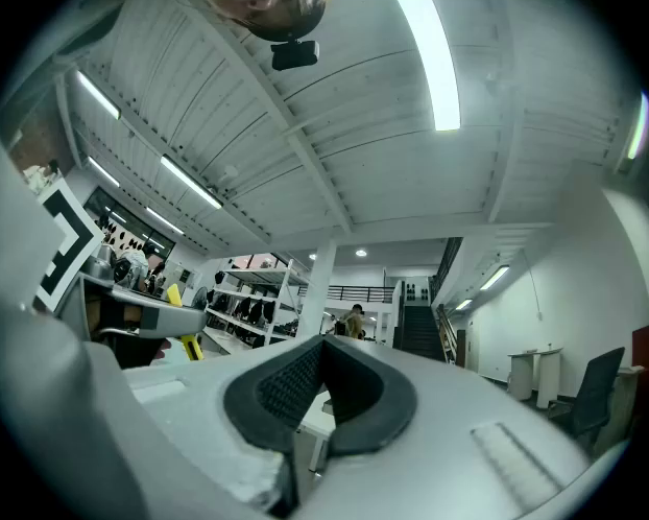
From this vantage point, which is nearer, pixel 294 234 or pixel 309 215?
pixel 309 215

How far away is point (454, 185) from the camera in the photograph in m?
1.46

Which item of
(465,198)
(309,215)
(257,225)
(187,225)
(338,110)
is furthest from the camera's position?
(187,225)

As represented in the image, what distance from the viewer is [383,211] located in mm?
2161

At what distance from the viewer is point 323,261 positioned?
96.11 inches

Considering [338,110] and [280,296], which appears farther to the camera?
[280,296]

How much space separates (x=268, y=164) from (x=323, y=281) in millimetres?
1788

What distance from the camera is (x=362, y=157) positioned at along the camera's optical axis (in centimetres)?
150.4

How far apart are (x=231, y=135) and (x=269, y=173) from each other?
27.47 inches

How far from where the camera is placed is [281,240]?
10.757 ft

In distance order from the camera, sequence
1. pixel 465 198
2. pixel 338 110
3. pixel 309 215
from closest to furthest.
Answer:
pixel 338 110
pixel 465 198
pixel 309 215

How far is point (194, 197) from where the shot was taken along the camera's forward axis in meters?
2.58

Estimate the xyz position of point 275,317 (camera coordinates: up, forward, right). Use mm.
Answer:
(-680, 1752, -567)

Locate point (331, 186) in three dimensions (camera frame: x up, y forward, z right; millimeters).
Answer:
(917, 1861, 85)

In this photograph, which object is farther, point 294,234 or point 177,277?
point 177,277

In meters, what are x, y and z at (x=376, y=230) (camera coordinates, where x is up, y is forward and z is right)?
(0.449, 2.304, 0.781)

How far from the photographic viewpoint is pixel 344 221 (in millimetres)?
2271

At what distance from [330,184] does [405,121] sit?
1.07 meters

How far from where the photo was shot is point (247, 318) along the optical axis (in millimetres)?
2065

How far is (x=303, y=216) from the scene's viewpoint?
8.651ft

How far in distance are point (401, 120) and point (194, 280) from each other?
633.6 centimetres

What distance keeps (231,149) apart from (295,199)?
45.19 inches

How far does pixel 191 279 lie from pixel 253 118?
5.23 metres
